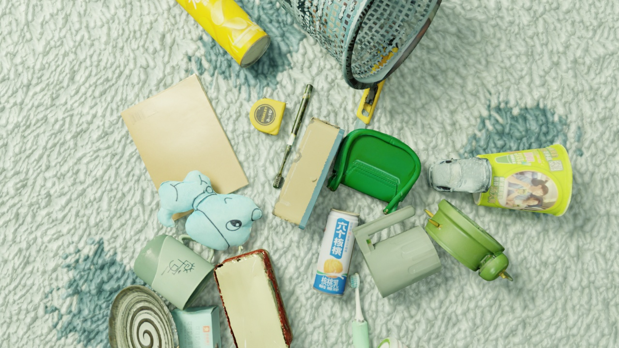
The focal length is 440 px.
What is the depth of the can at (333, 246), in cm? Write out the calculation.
Edges: (344, 211), (327, 293)
True size parallel to the image plane ≈ 13.8 cm
Size in the image = sqrt((344 - 327)^2 + (293 - 211)^2) = 84 px
Distance = focal length * true size / size in the image = 440 * 13.8 / 84 = 72.3 cm
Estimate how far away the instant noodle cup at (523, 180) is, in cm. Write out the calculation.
Edges: (473, 194), (571, 194)
True size parallel to the image plane ≈ 15.4 cm
Size in the image = 571 - 473 = 98 px
Distance = focal length * true size / size in the image = 440 * 15.4 / 98 = 69.1 cm
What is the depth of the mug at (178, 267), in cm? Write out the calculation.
Edges: (143, 247), (201, 291)
True size parallel to the image plane ≈ 11.9 cm
Size in the image = sqrt((201 - 143)^2 + (291 - 247)^2) = 73 px
Distance = focal length * true size / size in the image = 440 * 11.9 / 73 = 71.7 cm
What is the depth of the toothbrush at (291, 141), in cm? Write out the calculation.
Edges: (309, 84), (276, 188)
True size parallel to the image plane ≈ 18.5 cm
Size in the image = sqrt((309 - 276)^2 + (188 - 84)^2) = 109 px
Distance = focal length * true size / size in the image = 440 * 18.5 / 109 = 74.7 cm
